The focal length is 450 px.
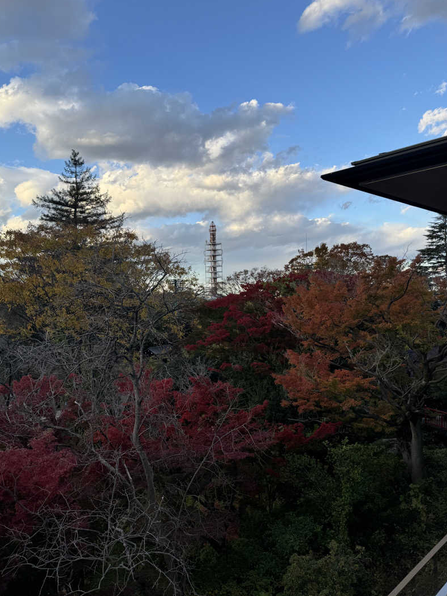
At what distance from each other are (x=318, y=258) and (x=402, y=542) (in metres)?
16.1

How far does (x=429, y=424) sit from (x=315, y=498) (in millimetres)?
7903

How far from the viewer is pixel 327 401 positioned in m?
10.7

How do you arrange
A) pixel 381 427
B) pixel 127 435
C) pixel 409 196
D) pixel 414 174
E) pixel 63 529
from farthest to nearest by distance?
pixel 381 427
pixel 127 435
pixel 63 529
pixel 409 196
pixel 414 174

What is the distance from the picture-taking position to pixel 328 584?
7.22 metres

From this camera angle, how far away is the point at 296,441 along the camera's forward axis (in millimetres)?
10009

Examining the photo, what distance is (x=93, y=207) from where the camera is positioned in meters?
42.5

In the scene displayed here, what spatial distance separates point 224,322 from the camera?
14.3 m

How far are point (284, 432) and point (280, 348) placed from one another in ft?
15.8

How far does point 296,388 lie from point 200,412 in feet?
8.94

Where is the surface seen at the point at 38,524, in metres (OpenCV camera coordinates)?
(-2.81, 3.44, 6.77)

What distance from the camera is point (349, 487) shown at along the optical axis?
972 cm

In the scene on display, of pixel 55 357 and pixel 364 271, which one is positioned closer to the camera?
pixel 55 357

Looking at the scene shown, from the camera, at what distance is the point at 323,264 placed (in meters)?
22.9

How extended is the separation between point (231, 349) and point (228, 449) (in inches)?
266

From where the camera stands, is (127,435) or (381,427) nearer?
(127,435)

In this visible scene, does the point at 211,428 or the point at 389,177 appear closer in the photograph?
the point at 389,177

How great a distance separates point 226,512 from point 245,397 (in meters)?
6.04

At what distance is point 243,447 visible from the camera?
29.3 feet

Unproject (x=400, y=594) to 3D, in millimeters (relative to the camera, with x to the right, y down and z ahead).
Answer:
(1666, 2788, 4198)

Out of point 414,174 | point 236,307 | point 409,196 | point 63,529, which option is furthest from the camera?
point 236,307

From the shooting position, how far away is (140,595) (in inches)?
294

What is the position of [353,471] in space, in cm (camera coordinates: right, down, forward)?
(287, 383, 988)
